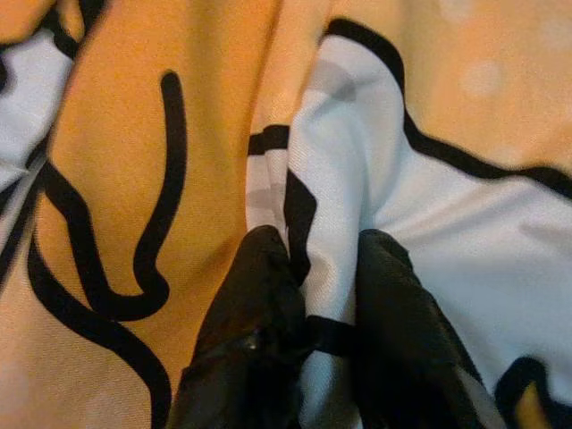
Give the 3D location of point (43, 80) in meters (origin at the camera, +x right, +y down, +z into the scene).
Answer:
(-0.070, -0.037, 0.103)

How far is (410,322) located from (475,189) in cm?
5.4

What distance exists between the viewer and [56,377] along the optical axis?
89 mm

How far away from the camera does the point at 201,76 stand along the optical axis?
10.0 cm

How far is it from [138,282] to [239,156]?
4.3cm

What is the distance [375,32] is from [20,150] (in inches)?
3.98

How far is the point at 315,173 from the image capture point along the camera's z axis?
0.258ft

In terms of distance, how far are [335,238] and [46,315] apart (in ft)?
0.24

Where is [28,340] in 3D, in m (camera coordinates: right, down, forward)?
(-0.063, 0.032, 0.088)

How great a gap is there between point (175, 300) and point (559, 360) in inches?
3.91

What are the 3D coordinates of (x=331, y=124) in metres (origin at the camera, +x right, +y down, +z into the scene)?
(0.011, -0.021, 0.087)

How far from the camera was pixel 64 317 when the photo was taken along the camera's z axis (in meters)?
0.09

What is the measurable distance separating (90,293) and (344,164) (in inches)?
2.80

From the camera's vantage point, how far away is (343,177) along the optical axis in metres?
0.08

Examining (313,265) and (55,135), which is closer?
(313,265)

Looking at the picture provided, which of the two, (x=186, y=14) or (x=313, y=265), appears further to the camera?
(x=186, y=14)

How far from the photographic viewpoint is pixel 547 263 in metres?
0.09

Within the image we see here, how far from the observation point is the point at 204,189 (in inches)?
3.91

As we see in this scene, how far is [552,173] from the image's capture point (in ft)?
0.33

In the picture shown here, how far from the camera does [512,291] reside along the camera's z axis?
0.09 meters
